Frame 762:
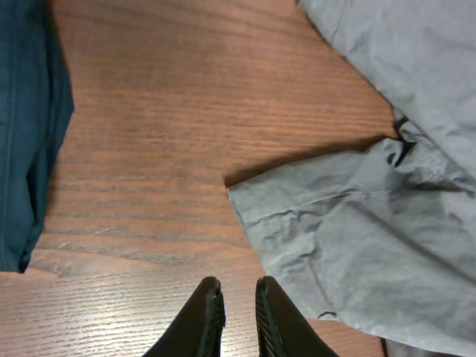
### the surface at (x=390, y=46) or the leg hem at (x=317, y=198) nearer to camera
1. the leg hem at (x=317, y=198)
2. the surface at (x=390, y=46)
1

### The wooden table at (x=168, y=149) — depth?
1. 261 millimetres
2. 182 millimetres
1

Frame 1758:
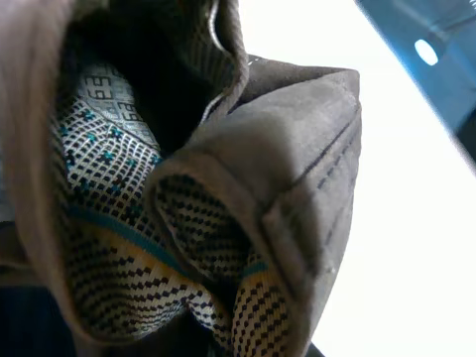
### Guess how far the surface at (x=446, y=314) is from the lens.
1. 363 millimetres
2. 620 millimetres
1

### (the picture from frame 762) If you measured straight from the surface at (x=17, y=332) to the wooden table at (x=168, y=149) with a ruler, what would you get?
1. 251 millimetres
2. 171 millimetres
2

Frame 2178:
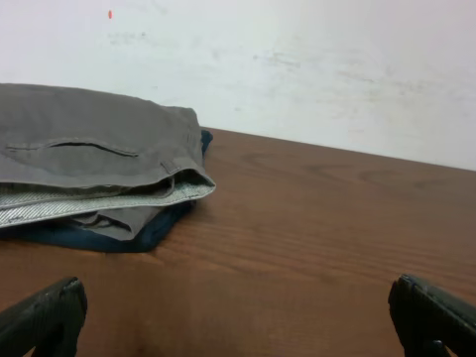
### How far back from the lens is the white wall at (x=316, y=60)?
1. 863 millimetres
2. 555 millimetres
2

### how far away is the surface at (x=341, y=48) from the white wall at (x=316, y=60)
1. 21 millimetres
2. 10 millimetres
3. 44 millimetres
3

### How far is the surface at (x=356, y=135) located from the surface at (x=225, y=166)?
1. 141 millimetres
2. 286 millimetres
2

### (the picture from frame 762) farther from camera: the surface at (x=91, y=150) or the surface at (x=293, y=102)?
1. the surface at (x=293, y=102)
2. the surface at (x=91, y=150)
1

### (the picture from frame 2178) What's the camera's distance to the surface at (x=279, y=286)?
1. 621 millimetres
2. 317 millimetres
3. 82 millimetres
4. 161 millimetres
2

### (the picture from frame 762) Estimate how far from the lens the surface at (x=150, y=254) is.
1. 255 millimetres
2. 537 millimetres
1

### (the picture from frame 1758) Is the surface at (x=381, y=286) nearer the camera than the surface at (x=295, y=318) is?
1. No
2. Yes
1

